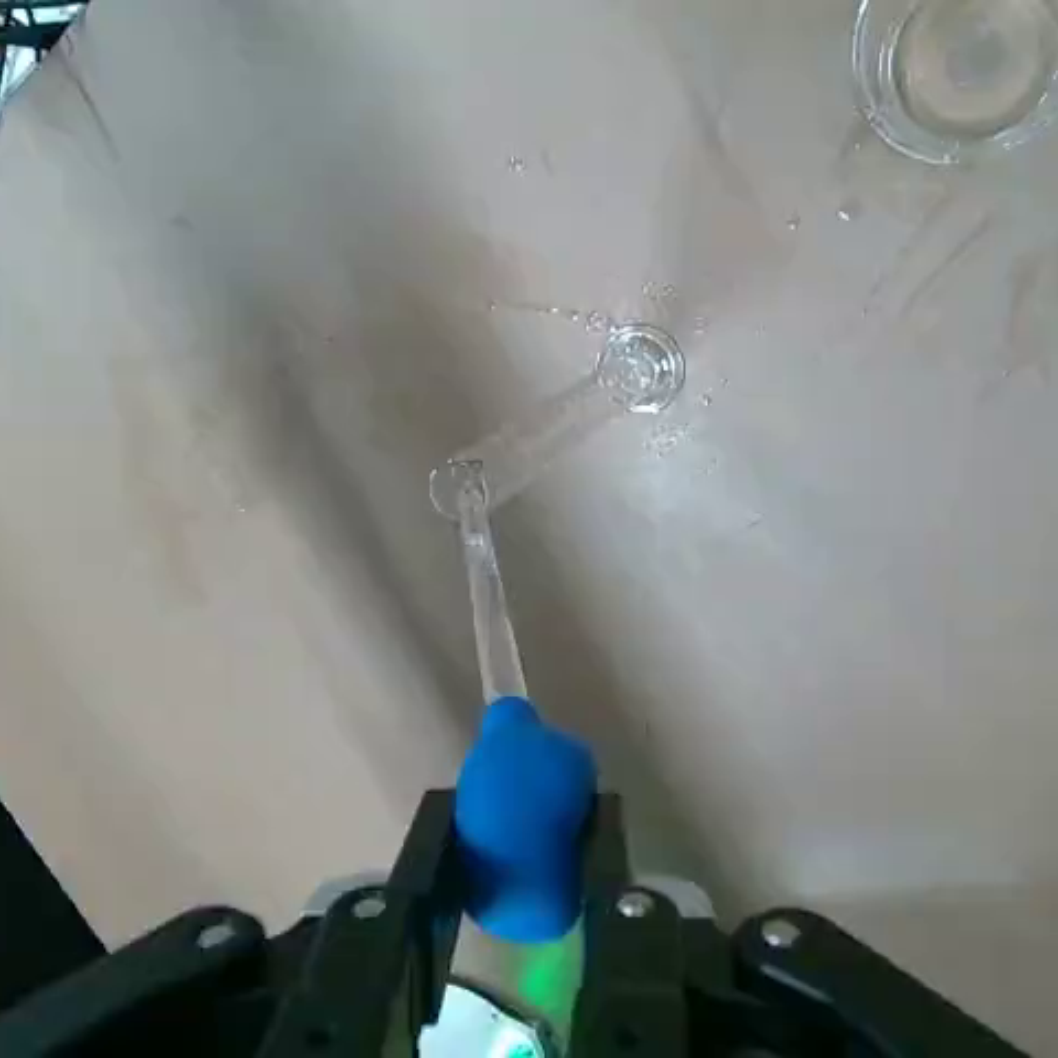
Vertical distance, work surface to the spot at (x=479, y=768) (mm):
443
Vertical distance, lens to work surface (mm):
538
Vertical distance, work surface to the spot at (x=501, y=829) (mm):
450
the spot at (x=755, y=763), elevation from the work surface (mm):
0
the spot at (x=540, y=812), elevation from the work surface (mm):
446
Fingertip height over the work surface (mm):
432
